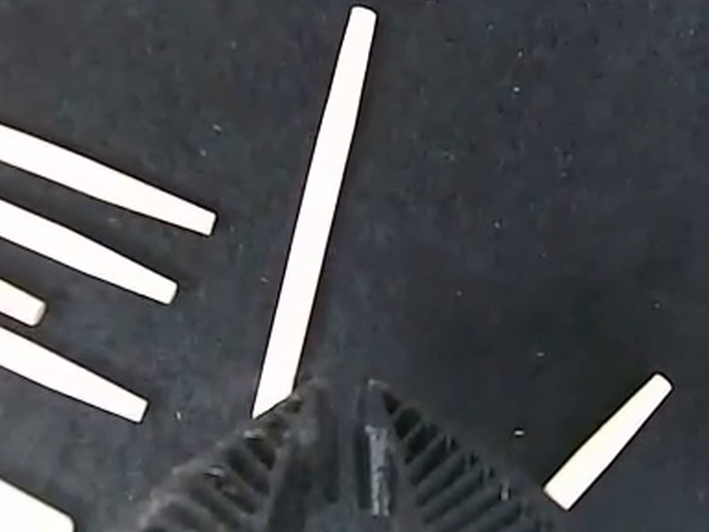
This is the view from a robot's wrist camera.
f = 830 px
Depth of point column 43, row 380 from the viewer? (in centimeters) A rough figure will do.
16

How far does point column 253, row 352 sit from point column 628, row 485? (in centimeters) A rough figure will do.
8

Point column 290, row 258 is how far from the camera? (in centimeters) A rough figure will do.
16

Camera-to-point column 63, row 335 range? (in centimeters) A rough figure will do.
16

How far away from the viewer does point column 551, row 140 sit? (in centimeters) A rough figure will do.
16

